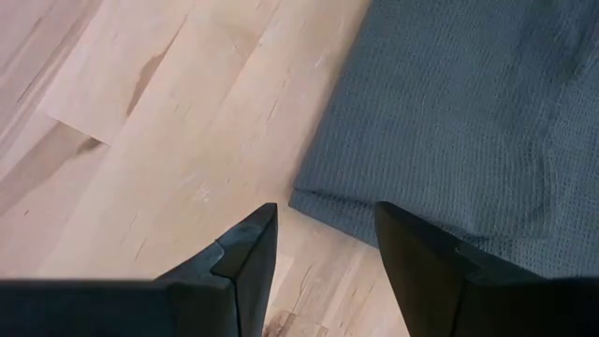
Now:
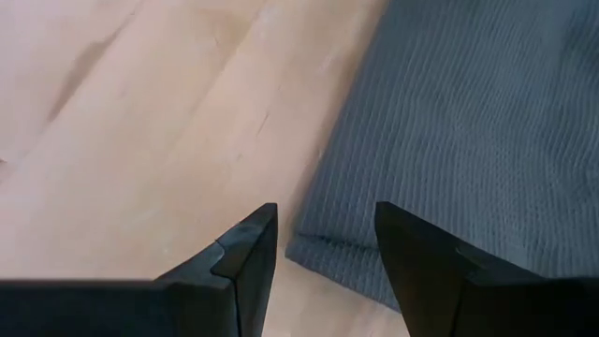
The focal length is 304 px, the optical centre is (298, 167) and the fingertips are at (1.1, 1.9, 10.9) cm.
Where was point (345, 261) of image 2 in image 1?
[331, 209]
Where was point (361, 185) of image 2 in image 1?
[342, 156]
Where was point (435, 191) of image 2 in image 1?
[399, 158]
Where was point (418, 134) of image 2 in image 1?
[387, 116]
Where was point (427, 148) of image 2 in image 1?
[394, 126]
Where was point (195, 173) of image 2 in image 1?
[223, 148]
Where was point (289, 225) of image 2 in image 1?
[292, 182]
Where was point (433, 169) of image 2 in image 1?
[398, 142]
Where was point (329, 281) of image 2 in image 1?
[321, 223]
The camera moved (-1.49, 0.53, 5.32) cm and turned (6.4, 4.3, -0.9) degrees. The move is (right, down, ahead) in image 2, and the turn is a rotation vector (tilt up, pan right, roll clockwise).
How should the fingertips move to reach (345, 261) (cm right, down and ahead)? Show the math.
Same point in image 1: (331, 209)
Lens distortion: small
With the camera's turn undone = (331, 209) rotated by (-6.4, -4.3, 0.9) degrees = (308, 244)
Shift in x = 308 - 345 = -37 px
Pixels from centre = 308 - 298 = 10 px
Depth = (focal length * move right - pixels from centre * move ahead) / shift = (304 * (-1.49) - 10 * 5.32) / (-37) = (-452.96 - 53.2) / (-37) = -506.16 / (-37) = 13.7 cm
Right of the camera = (x - centre x) * depth / focal length = (345 - 298) * 13.7 / 304 = 2.1 cm
Down from the camera = (y - centre y) * depth / focal length = (261 - 167) * 13.7 / 304 = 4.2 cm
From the fingertips = (right, down, depth) - fingertips = (2.1, 4.2, 13.7) - (1.1, 1.9, 10.9) = (1.0, 2.3, 2.8) cm
Between the fingers? no
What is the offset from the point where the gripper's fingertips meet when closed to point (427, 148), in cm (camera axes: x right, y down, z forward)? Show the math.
Same point in image 1: (394, 126)
Lens distortion: small
With the camera's turn undone = (394, 126) rotated by (-6.4, -4.3, 0.9) degrees = (369, 162)
Shift in x = 369 - 427 = -58 px
Pixels from centre = 369 - 298 = 71 px
Depth = (focal length * move right - pixels from centre * move ahead) / shift = (304 * (-1.49) - 71 * 5.32) / (-58) = (-452.96 - 377.72) / (-58) = -830.68 / (-58) = 14.3 cm
Right of the camera = (x - centre x) * depth / focal length = (427 - 298) * 14.3 / 304 = 6.1 cm
Down from the camera = (y - centre y) * depth / focal length = (148 - 167) * 14.3 / 304 = -0.9 cm
From the fingertips = (right, down, depth) - fingertips = (6.1, -0.9, 14.3) - (1.1, 1.9, 10.9) = (5.0, -2.8, 3.4) cm
Between the fingers? no
